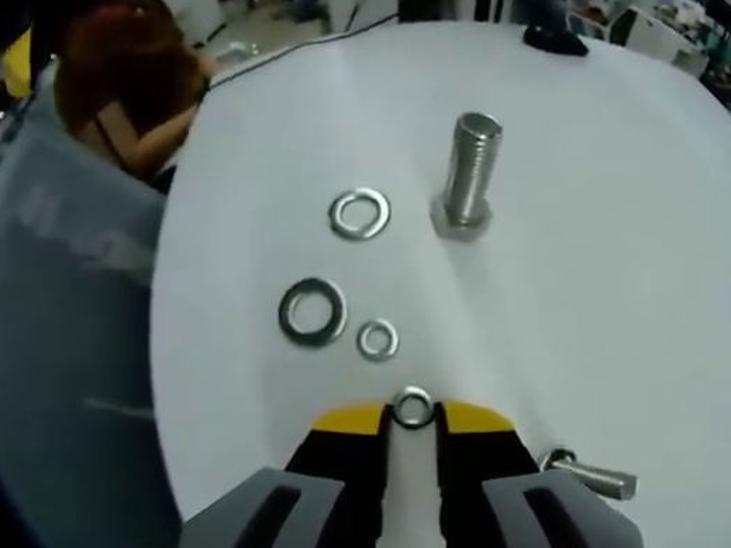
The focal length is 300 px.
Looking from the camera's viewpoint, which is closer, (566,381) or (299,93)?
(566,381)

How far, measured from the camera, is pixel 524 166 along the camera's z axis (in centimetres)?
17.0

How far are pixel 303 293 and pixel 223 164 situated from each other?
0.143 m

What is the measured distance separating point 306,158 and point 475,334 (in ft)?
0.522

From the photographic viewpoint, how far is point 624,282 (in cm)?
12.7

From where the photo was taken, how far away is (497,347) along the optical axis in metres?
0.127

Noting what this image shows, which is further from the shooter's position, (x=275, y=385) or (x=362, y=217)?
(x=362, y=217)

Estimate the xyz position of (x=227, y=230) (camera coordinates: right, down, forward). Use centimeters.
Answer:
(-9.2, -2.8, 18.1)

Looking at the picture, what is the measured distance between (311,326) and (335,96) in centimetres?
20.1

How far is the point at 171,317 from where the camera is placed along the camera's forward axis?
0.160 metres

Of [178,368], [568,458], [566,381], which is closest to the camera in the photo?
[568,458]

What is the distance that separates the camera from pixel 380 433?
0.084 metres

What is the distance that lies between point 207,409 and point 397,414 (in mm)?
101

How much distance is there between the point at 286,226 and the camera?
174 mm

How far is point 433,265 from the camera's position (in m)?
0.149

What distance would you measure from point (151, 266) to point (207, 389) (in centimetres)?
12.4

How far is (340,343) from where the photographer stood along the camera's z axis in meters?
0.140

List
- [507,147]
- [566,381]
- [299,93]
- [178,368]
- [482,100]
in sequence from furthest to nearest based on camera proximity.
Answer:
[299,93], [482,100], [507,147], [178,368], [566,381]

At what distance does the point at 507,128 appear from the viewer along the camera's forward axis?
188mm

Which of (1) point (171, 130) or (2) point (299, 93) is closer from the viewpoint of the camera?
(2) point (299, 93)

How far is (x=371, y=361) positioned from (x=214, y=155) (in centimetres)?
21.3

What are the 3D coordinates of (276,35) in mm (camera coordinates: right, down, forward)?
(-1023, -2461, 2285)

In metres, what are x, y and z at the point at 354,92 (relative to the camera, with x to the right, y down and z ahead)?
(-0.014, -0.160, 0.230)
